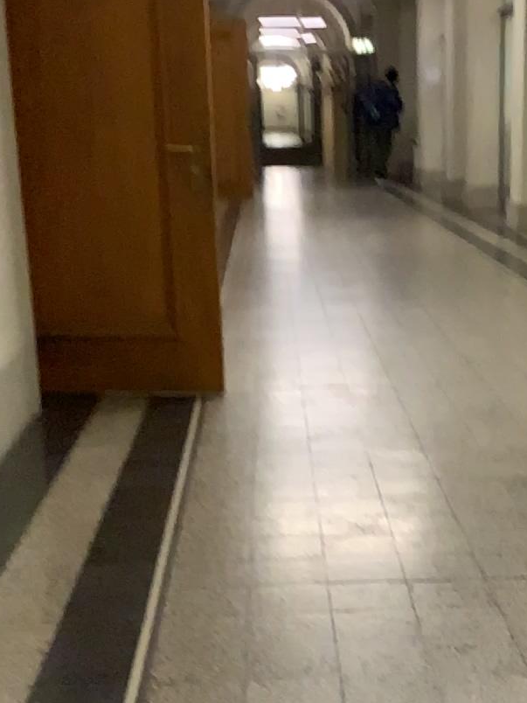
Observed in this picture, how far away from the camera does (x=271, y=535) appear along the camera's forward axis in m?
3.73

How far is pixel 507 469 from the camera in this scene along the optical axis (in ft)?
13.9

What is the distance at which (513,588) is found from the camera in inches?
128

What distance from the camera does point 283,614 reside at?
3167 mm

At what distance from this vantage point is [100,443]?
4.84 metres
